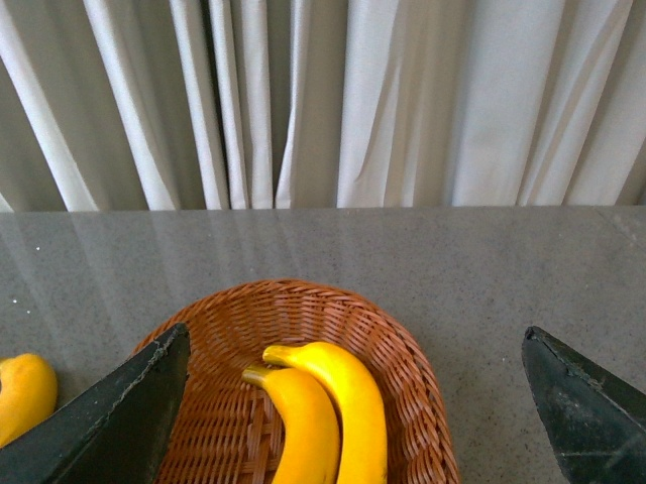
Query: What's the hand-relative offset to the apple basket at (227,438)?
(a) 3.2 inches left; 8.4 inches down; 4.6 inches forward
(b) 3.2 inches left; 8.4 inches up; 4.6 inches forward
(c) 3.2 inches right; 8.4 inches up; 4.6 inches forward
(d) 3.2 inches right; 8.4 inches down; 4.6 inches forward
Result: a
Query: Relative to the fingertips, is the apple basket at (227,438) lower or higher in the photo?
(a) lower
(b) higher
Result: a
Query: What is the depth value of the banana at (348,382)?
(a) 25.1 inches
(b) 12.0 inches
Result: b
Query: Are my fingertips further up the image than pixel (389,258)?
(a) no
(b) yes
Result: a
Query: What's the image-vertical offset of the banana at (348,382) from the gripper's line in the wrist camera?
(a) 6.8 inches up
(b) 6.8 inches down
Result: b
